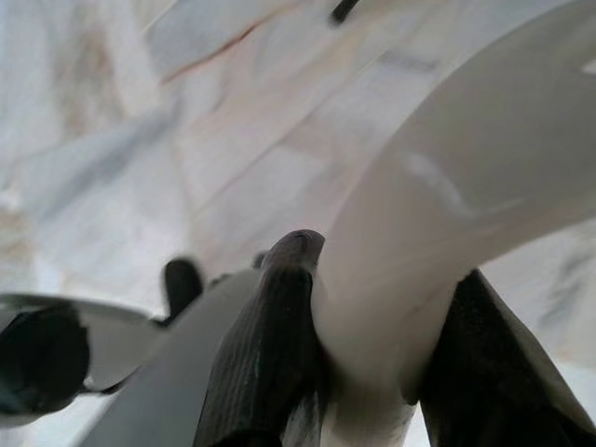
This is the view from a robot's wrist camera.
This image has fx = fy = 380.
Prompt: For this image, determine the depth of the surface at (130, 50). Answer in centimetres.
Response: 67.7 centimetres

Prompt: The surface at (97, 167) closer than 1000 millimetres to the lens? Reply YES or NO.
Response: YES

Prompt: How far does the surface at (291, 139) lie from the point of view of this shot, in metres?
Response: 0.645 metres

